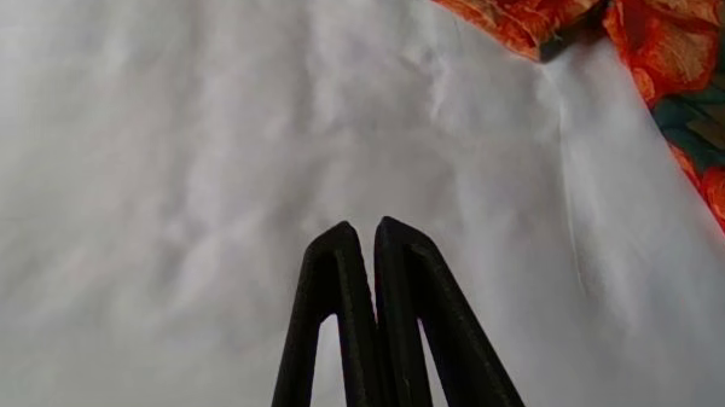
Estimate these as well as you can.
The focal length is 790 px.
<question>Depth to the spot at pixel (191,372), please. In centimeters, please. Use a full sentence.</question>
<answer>The distance from the camera to the spot at pixel (191,372) is 32.5 cm.</answer>
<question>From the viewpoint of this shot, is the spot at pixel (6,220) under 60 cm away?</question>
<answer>yes</answer>
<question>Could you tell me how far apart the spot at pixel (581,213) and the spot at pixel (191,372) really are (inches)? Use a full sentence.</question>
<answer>The actual distance between the spot at pixel (581,213) and the spot at pixel (191,372) is close to 8.0 in.</answer>
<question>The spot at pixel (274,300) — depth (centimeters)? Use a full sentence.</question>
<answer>The spot at pixel (274,300) is at a depth of 33.6 cm.</answer>
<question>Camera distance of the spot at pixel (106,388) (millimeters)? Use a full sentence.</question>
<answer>From where the picture was taken, the spot at pixel (106,388) is about 318 mm away.</answer>
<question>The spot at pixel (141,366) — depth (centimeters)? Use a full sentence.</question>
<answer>Relative to the camera, the spot at pixel (141,366) sits at a depth of 32.3 cm.</answer>
